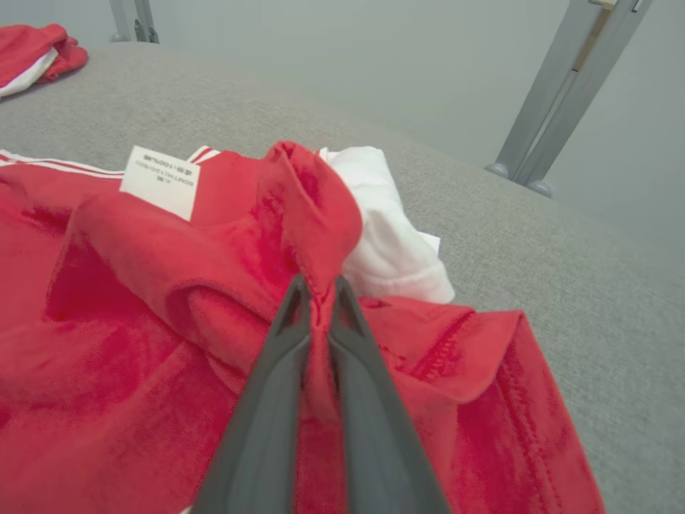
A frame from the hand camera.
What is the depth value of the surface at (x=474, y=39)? The depth is 50 centimeters.
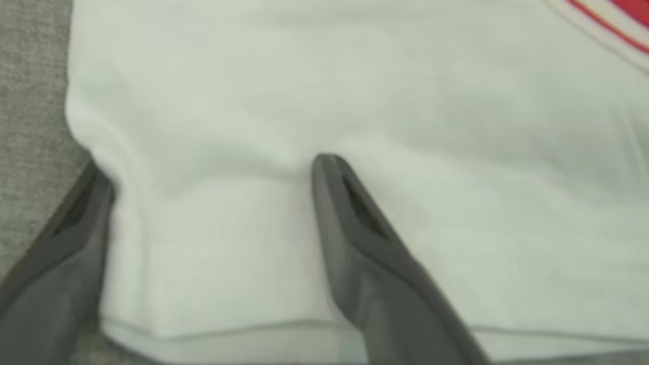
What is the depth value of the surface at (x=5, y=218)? The depth is 8 centimeters.
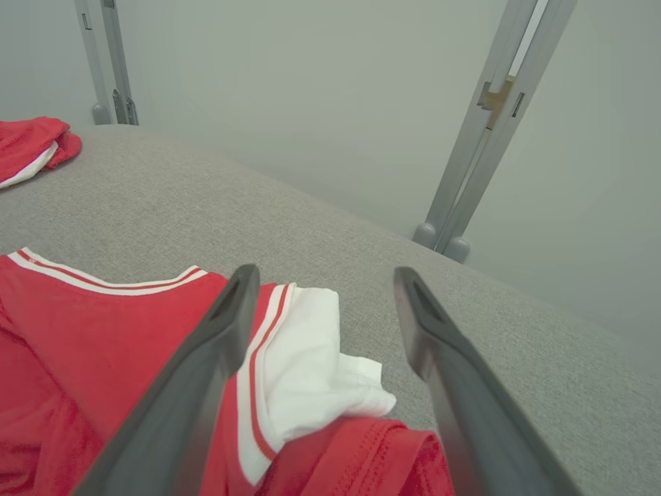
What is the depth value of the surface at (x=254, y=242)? The depth is 33 centimeters.
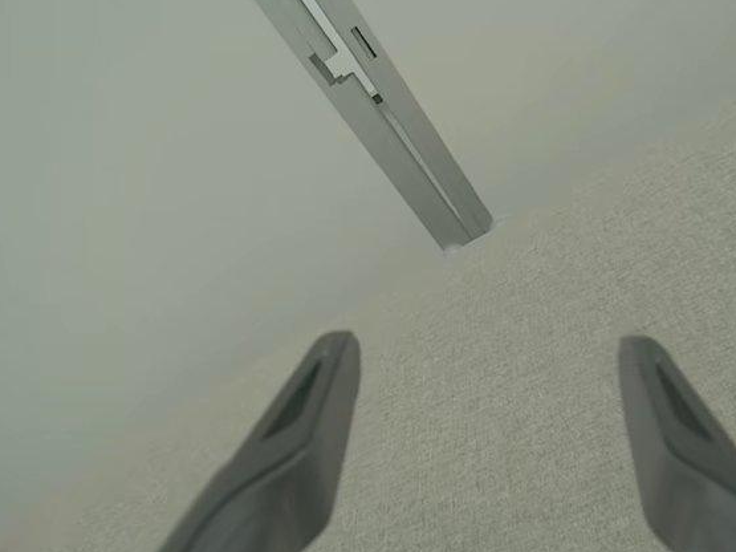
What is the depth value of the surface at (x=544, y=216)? The depth is 42 centimeters.
